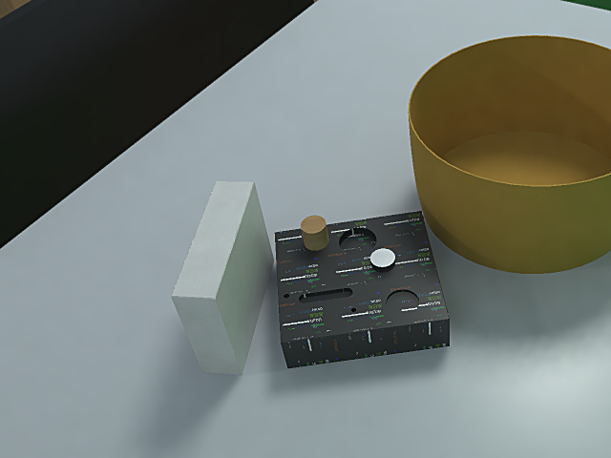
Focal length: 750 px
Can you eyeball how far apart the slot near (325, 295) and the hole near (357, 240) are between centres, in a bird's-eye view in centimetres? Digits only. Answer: 7
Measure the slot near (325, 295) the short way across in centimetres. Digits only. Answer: 1
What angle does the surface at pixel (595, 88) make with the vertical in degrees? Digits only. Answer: 3
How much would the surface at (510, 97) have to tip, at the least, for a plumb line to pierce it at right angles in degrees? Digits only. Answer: 85
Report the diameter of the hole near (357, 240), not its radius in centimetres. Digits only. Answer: 3
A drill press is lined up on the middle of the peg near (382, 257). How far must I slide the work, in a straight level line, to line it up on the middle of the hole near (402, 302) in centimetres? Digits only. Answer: 5
